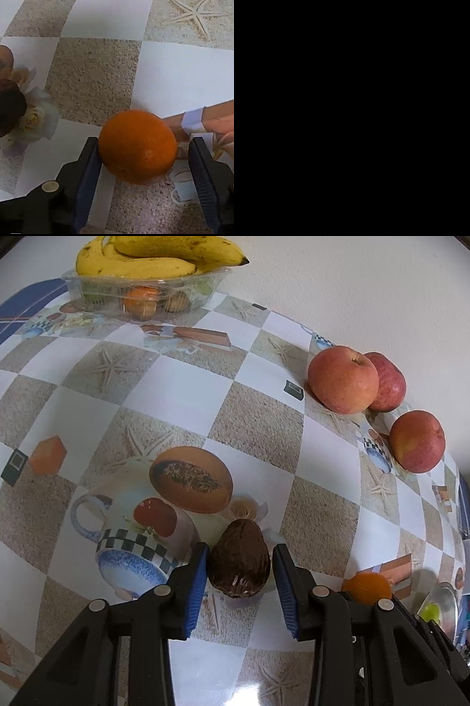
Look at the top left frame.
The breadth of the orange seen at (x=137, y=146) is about 3.8 cm.
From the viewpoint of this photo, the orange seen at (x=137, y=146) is 10.3 cm away.
